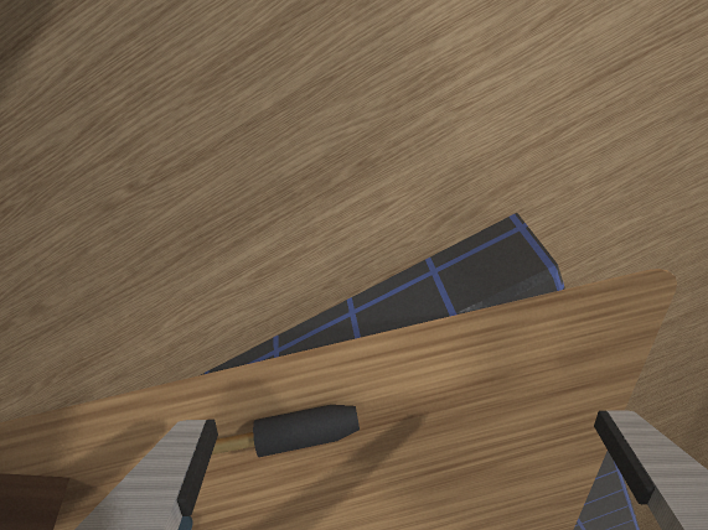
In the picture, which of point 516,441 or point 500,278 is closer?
point 500,278

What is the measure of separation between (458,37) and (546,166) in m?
0.439

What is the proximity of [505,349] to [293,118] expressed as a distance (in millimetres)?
952

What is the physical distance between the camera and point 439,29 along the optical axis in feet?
3.048

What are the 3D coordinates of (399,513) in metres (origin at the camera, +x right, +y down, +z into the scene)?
(0.020, 0.110, 0.202)

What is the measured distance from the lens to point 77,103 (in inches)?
36.15

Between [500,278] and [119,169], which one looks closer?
[500,278]

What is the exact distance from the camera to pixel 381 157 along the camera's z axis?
43.25 inches

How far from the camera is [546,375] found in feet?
0.490

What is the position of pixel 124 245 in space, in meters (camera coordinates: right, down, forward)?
(-0.569, -0.048, 1.146)

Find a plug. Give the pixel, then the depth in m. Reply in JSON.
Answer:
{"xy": [294, 431], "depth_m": 0.131}

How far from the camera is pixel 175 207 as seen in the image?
43.27 inches

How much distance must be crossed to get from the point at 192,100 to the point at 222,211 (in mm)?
274

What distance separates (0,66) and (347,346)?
1.058 metres

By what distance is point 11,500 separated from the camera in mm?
131

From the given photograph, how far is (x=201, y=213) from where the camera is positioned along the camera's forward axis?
1121 millimetres

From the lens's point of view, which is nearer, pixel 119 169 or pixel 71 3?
pixel 71 3

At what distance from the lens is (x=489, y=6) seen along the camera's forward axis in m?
0.916
